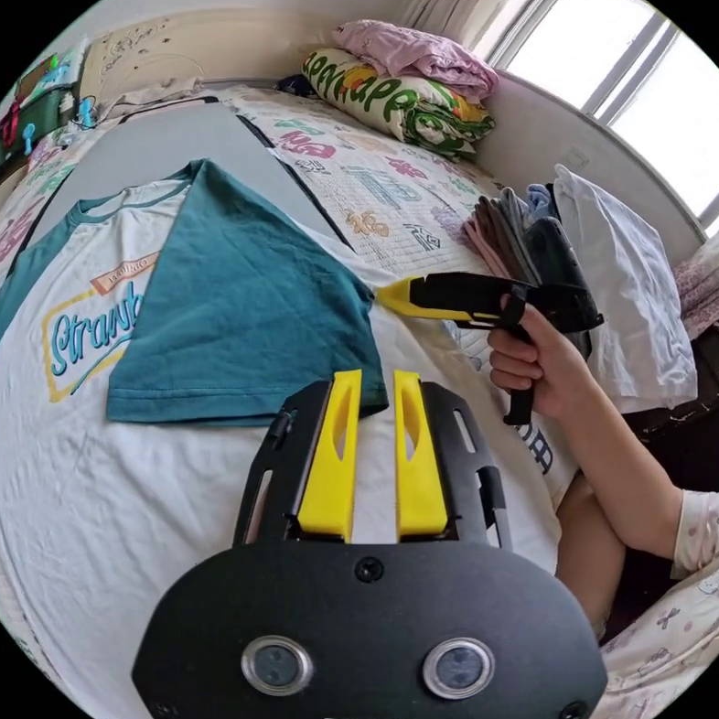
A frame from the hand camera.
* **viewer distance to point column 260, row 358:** 8.0in.
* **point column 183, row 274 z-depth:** 8.5in.
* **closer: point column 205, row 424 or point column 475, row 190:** Point column 205, row 424.
